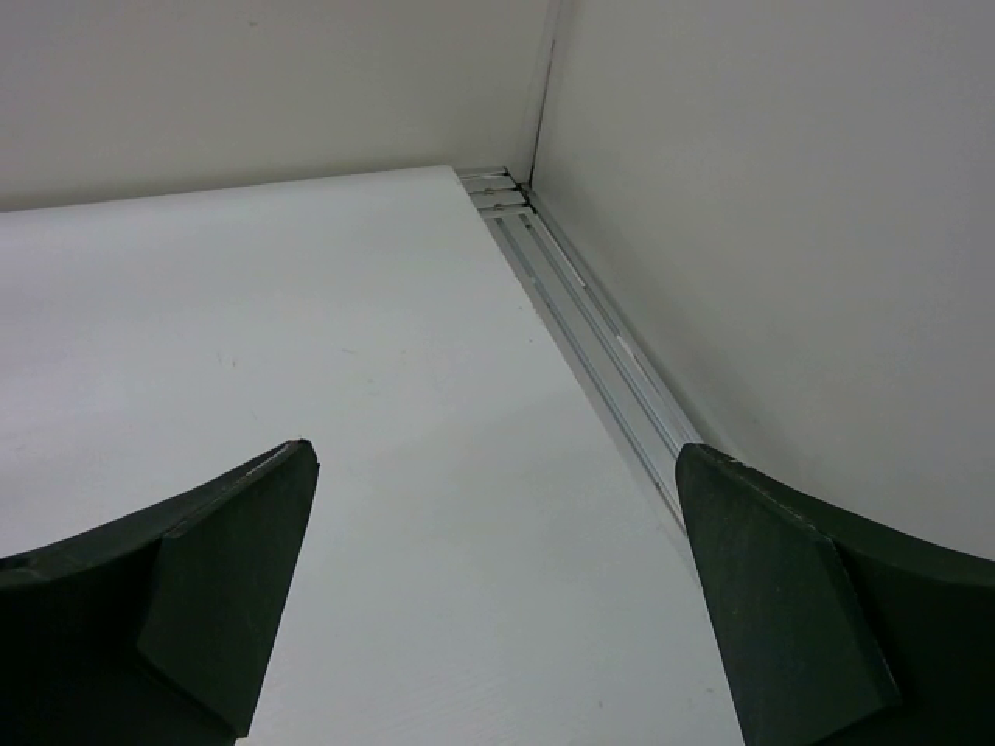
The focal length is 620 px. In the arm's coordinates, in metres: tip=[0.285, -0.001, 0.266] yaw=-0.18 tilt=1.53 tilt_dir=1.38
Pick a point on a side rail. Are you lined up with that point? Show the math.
Side rail: pixel (607, 373)
Where the gripper would land if it went straight down: (430, 691)
Gap right in the image ≈ 0.143 m
Gap up in the image ≈ 0.271 m
Image right, in the arm's axes = (cos(yaw), sin(yaw)) = (cos(-0.18), sin(-0.18)) = (0.984, -0.179)
Image up, in the arm's axes = (-sin(yaw), cos(yaw)) = (0.179, 0.984)
Move = gap right × image right + gap up × image up = 0.143 × (0.984, -0.179) + 0.271 × (0.179, 0.984) = (0.189, 0.241) m
Goal = tip + move = (0.285, -0.001) + (0.189, 0.241) = (0.474, 0.240) m
Distance to move = √(0.189² + 0.241²) = 0.306 m
Lined up (within 0.02 m)? 0.306 ≥ 0.02, so no
